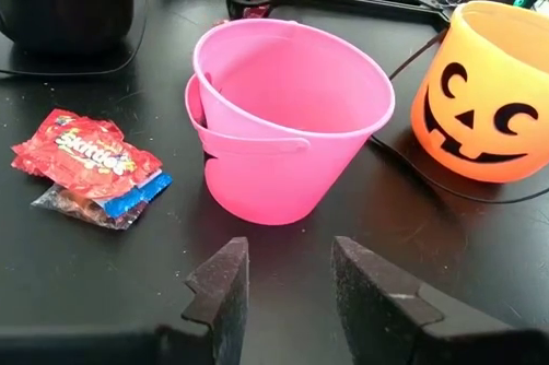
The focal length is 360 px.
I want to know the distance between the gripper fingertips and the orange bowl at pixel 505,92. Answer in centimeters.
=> 30.0 centimetres
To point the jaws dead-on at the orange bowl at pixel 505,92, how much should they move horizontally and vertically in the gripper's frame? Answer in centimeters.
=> right 20.2 centimetres, up 3.2 centimetres
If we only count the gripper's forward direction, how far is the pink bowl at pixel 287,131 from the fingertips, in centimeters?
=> 10.6 centimetres
